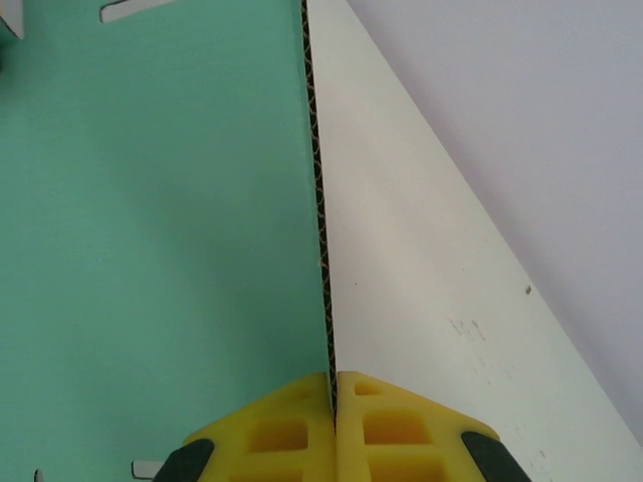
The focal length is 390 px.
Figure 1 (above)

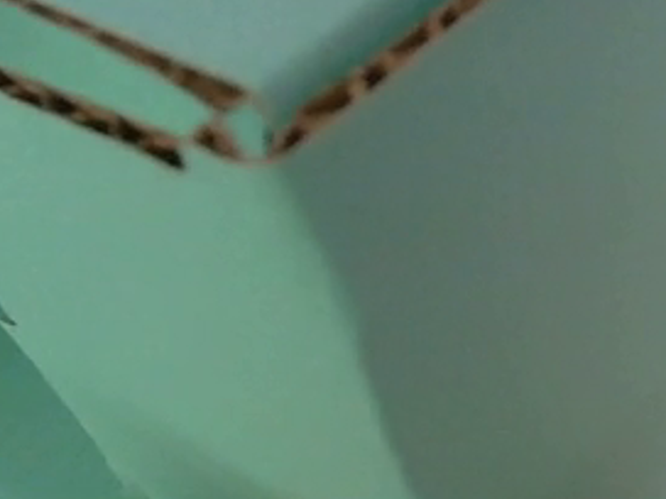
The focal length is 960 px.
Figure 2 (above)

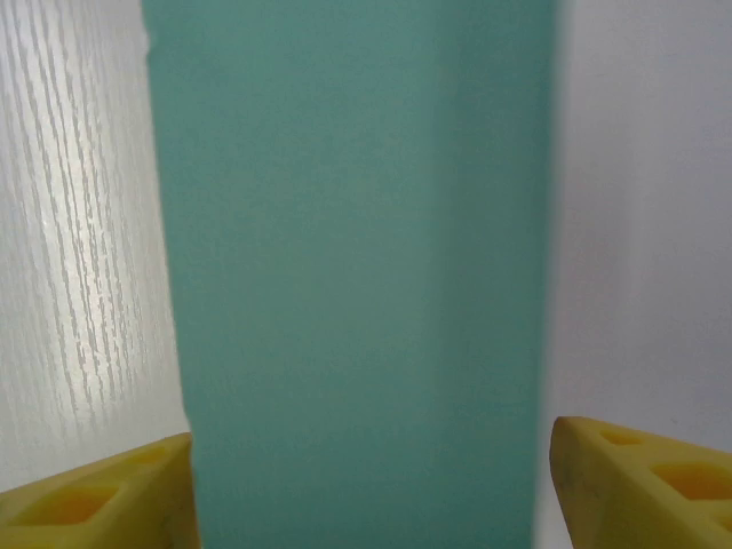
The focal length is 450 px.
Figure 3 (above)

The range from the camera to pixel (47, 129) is 5 in.
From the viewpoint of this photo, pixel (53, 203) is 5 in away.
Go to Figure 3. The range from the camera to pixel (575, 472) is 3 in.
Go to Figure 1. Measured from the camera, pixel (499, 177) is 17 in away.
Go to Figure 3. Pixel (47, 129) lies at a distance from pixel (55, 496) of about 4 in.
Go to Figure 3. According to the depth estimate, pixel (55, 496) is 3 in from the camera.
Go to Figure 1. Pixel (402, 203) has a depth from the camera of 14 in.
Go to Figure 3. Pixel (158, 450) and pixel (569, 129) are 6 in apart.
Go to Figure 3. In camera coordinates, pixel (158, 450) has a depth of 3 in.
